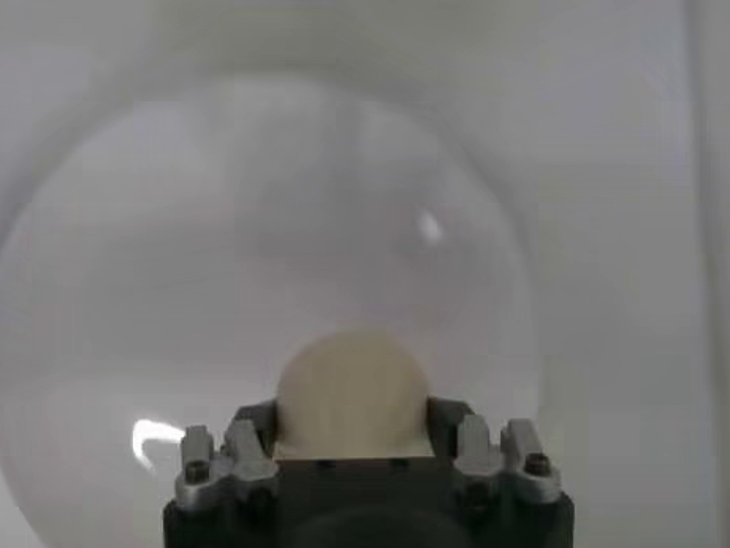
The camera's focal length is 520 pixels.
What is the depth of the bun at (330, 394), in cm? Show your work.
True size: about 6.7 cm
Endpoints: (276, 395), (428, 393)
Size in the image = sqrt((428 - 276)^2 + (395 - 393)^2) = 152 px
Distance = focal length * true size / size in the image = 520 * 6.7 / 152 = 22.9 cm
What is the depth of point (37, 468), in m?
0.287
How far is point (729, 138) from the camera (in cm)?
36.7
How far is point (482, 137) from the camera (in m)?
0.344
